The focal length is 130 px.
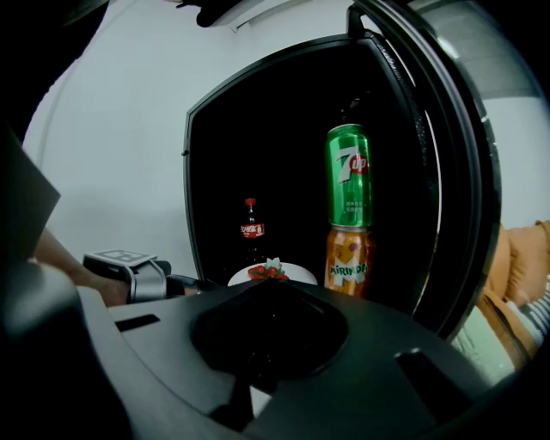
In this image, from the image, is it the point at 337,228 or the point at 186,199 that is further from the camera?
the point at 186,199

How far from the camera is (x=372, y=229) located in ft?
0.38

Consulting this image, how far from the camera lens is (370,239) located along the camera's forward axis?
0.375 ft

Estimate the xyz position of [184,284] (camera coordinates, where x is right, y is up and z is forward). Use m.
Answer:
(-0.105, -0.076, 0.121)

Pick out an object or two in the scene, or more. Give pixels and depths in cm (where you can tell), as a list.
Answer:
- black fridge (215, 172): 25.9 cm
- plate (297, 273)
- cola bottle (250, 225): 29.1 cm
- orange Mirinda can (347, 258): 12.1 cm

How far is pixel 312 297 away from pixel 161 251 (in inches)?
23.48

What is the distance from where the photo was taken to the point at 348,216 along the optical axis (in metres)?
0.12

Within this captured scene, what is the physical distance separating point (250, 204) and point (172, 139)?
49.8cm

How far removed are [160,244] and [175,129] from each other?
0.49 m

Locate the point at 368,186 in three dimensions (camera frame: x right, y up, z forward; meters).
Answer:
(0.089, 0.030, 0.107)

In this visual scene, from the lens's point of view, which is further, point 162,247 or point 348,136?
point 162,247

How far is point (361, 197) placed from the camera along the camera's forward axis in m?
0.11

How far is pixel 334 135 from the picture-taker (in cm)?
11.7

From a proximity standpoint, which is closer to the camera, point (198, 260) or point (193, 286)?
point (193, 286)

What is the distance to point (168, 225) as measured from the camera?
1.448 feet

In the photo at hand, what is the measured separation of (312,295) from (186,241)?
601 millimetres

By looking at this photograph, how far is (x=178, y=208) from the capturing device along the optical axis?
0.47 meters

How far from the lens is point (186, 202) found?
22.7 cm
